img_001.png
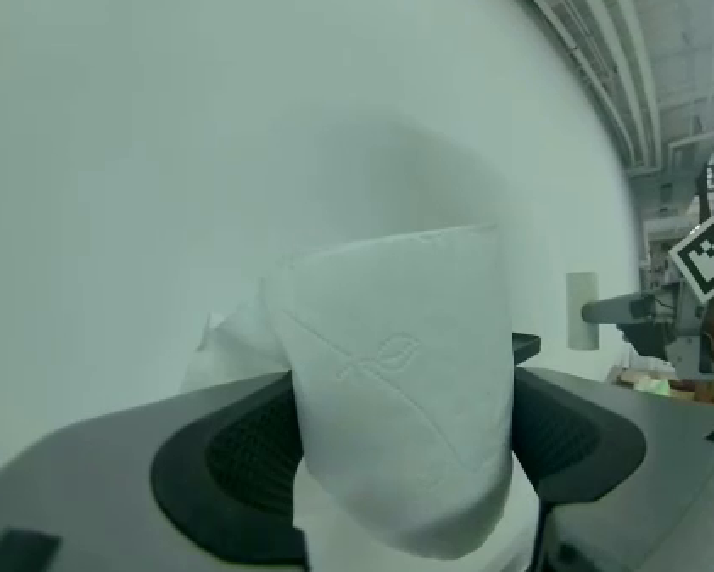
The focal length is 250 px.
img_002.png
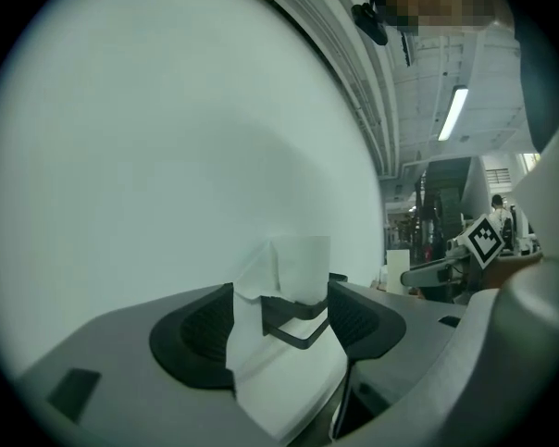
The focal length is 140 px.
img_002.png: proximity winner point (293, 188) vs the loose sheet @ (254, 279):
loose sheet @ (254, 279)
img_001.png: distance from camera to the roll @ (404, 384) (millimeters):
85
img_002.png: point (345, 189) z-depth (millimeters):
589
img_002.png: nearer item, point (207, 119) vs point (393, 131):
point (207, 119)
